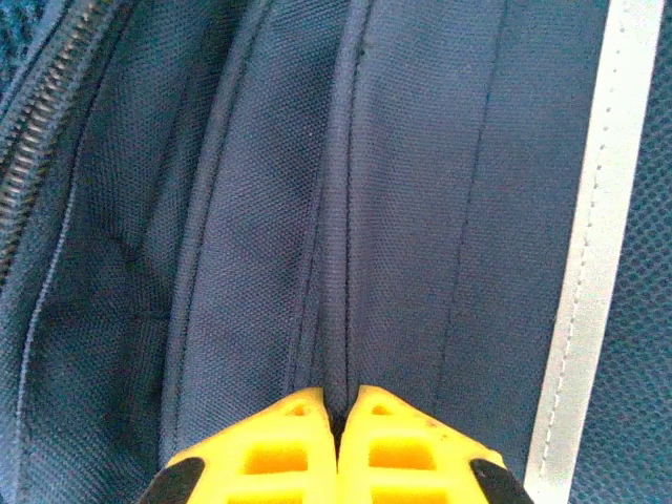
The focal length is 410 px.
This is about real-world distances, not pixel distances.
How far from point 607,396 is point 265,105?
11.2 centimetres

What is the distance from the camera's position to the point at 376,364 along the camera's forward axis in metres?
0.10

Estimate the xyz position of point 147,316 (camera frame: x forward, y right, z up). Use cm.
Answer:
(10.1, -4.7, -1.5)

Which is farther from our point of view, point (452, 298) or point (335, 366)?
point (452, 298)

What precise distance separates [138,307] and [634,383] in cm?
12.4

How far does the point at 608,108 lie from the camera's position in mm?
102

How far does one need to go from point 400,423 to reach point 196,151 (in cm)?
7.9

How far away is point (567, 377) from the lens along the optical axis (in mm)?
105

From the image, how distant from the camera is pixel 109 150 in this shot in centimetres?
9.1

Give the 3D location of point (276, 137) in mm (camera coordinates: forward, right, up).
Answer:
(102, -15, 29)

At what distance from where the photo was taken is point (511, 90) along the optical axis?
0.346 ft

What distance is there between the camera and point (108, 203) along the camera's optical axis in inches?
3.70

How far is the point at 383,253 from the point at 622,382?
6.8 cm

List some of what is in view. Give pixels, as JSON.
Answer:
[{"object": "zipper", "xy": [26, 116]}]

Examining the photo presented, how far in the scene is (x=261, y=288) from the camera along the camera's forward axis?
0.10 metres

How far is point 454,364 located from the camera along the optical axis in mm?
109
